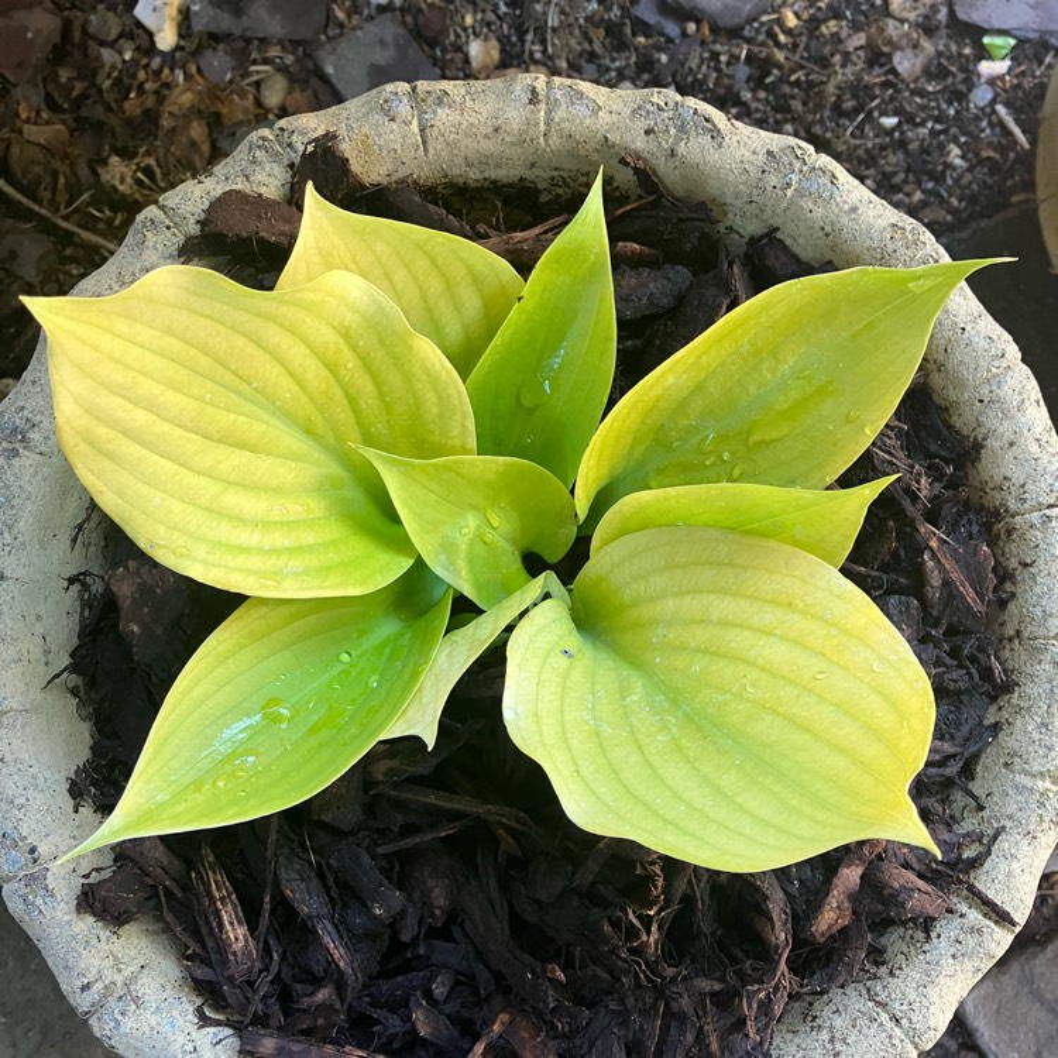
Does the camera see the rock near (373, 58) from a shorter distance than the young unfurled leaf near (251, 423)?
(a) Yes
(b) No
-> (b)
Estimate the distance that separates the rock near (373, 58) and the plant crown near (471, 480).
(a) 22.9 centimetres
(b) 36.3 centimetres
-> (b)
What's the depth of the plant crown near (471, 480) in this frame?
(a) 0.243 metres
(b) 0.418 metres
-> (b)
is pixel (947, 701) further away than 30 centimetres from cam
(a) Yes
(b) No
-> (a)
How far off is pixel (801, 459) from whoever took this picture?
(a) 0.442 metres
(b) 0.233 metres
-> (a)
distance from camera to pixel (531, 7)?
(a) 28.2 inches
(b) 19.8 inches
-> (a)
